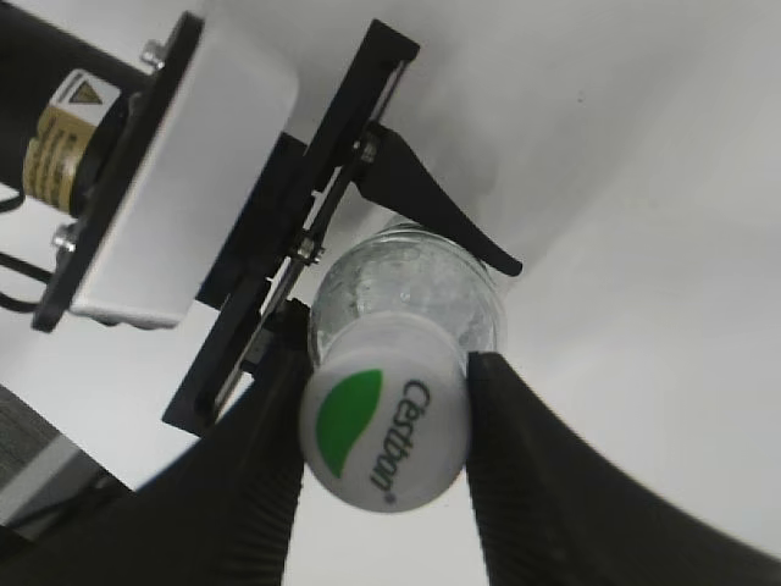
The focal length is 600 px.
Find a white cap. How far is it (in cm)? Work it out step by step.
Pixel: (383, 430)
Endpoints: (302, 412), (469, 412)
Size in the image = 469 - 302 = 167 px
Actual size ≈ 2.9 cm
Distance = focal length × actual size / size in the image = 600 × 2.9 / 167 = 10.4 cm
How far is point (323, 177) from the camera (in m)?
0.20
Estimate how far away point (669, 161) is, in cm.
26.7
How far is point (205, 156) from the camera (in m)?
0.12
